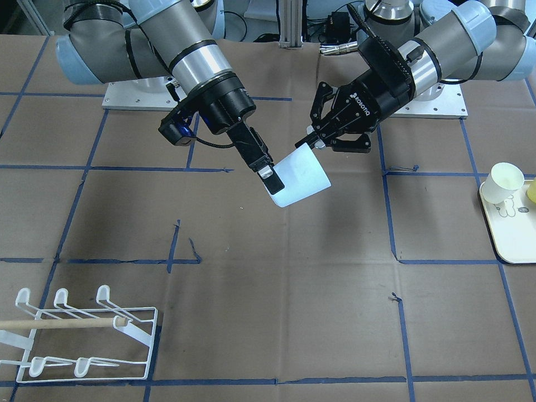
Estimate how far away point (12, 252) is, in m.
0.833
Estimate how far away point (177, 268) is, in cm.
83.5
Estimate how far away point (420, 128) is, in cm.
106.8
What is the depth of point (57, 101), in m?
1.047
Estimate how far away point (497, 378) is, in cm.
75.7
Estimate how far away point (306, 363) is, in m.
0.750
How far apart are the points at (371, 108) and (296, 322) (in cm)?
45.7
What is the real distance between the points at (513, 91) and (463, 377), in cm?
83.6
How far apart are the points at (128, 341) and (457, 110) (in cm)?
98.1
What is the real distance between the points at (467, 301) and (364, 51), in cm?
58.0
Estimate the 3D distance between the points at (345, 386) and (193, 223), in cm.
47.8
